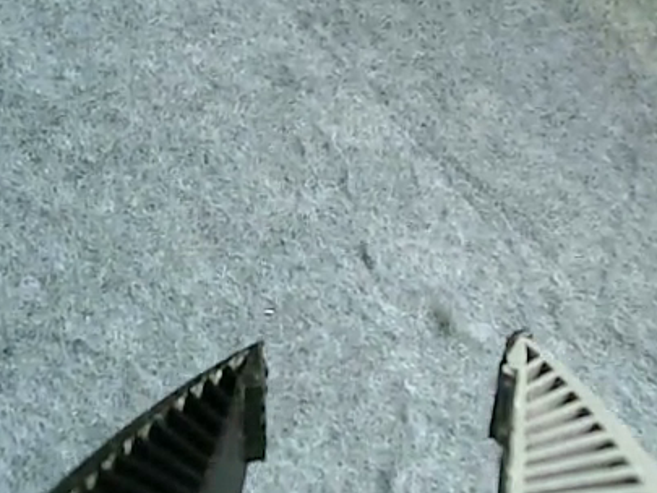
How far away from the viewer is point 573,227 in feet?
0.78

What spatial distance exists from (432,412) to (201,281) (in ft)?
0.24

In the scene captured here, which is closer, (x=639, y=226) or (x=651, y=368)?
(x=651, y=368)

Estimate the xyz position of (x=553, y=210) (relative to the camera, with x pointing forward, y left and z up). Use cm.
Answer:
(23.8, -7.2, 1.2)

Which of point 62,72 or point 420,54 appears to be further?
point 420,54

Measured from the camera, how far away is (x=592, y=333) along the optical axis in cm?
22.3

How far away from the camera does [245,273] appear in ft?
0.69

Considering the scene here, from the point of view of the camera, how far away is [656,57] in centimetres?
27.5

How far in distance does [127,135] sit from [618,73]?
0.570 feet

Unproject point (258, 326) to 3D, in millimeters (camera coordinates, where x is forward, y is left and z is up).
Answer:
(203, 19, -22)

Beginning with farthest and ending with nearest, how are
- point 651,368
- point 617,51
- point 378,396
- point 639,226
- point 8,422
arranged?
point 617,51
point 639,226
point 651,368
point 378,396
point 8,422

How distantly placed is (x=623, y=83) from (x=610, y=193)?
0.05m

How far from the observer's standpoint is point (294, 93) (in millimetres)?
238

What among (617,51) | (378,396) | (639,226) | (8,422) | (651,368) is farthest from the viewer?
(617,51)

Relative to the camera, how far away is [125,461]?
9.8 centimetres

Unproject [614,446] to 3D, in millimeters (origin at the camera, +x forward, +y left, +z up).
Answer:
(100, -38, -27)

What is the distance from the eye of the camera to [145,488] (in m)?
0.09

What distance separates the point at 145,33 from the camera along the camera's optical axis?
237 mm

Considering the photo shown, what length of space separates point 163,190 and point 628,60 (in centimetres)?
17.5

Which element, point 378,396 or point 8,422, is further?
point 378,396

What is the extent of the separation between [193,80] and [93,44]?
0.03 meters

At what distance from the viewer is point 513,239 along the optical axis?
0.23 m

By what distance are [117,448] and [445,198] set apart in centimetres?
15.4
